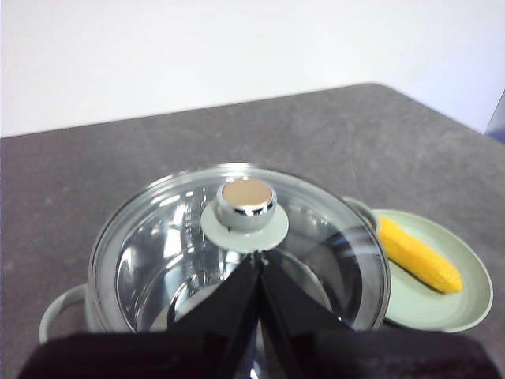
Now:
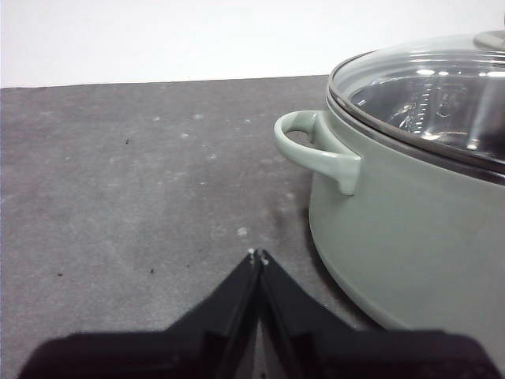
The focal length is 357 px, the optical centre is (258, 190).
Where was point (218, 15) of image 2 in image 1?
out of view
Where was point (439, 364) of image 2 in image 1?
on the gripper
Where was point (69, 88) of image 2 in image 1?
out of view
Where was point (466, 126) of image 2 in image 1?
hidden
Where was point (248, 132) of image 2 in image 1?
[49, 220]
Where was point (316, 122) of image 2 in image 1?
[84, 296]
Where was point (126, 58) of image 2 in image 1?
out of view
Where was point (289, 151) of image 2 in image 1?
hidden
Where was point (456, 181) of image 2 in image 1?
out of view
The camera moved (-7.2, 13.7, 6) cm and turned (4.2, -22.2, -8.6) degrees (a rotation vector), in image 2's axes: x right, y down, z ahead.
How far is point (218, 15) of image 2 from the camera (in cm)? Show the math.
In image 1: out of view, so can't triangulate
Depth by eye: about 67.6 cm
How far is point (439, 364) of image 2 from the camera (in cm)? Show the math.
In image 1: it moves with the camera, so can't triangulate
Depth by eye: about 5.2 cm
